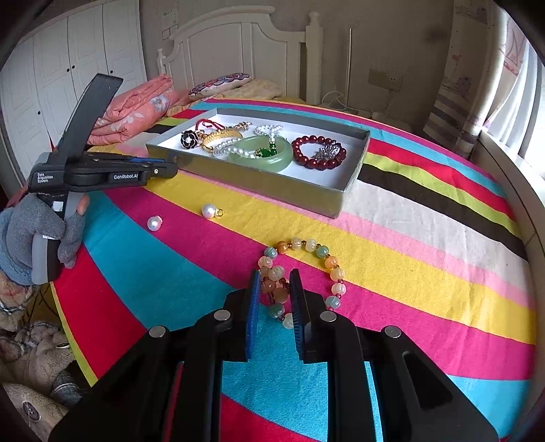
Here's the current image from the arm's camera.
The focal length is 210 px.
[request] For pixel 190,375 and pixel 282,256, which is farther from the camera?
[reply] Pixel 282,256, it's more distant.
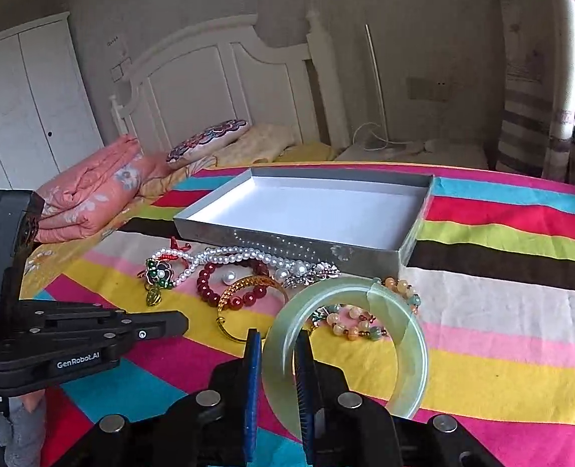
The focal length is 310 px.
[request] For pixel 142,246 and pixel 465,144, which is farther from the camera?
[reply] Pixel 465,144, it's more distant.
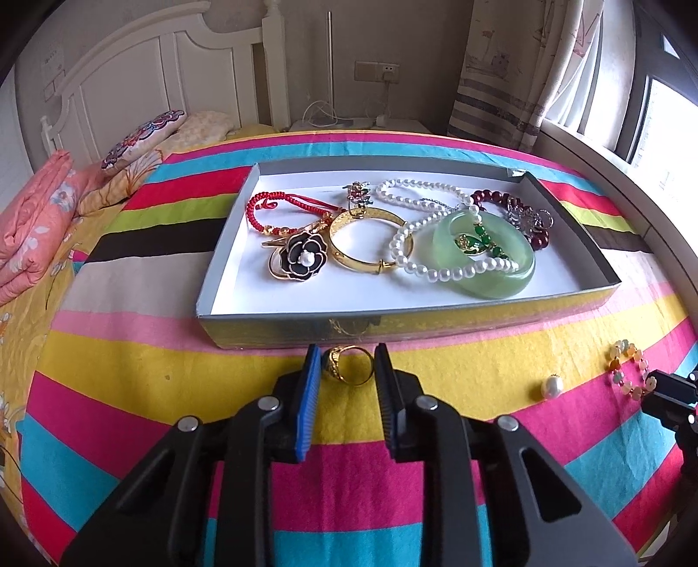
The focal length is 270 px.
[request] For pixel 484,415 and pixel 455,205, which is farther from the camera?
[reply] Pixel 455,205, it's more distant.
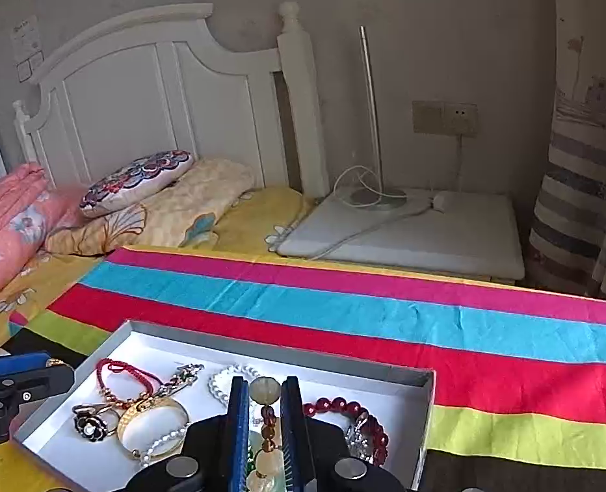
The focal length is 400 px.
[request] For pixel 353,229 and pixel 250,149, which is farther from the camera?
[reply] Pixel 250,149, it's more distant.
